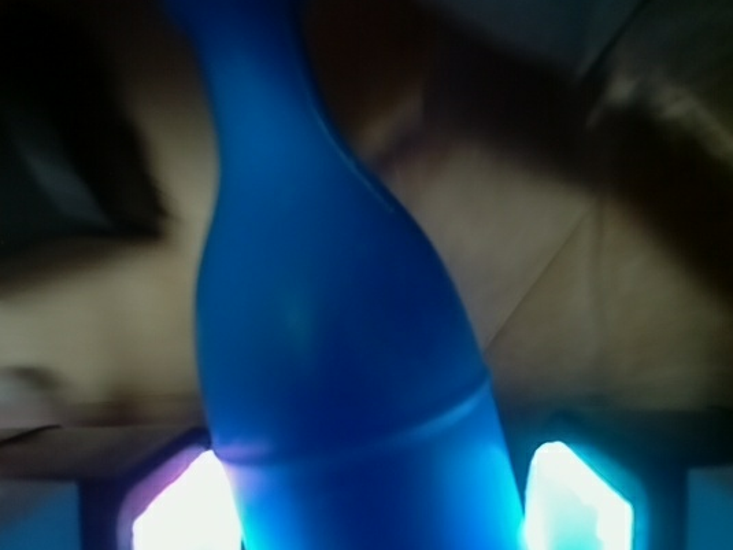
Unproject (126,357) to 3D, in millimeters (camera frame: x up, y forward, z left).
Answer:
(-19, 102, 56)

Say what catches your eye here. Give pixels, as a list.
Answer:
- blue bottle [344, 372]

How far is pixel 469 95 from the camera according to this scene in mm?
100

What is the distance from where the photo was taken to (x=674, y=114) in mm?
105

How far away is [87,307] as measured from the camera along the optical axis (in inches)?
3.98

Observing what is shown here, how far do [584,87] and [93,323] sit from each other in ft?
0.410

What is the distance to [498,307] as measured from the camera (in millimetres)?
104

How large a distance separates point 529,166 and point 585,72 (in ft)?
0.082

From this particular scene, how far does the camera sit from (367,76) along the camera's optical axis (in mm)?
98

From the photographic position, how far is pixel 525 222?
0.104m

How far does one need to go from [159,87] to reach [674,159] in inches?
4.74

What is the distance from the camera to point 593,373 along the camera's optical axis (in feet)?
0.349

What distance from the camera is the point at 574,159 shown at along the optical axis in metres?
0.103

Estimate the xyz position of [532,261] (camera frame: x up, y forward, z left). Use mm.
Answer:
(3, 104, -38)
